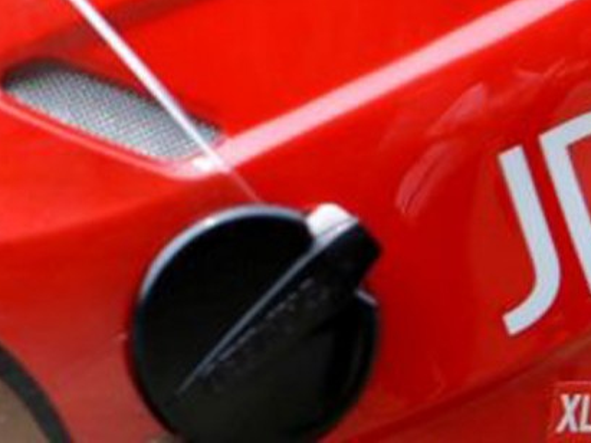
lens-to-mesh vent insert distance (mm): 649
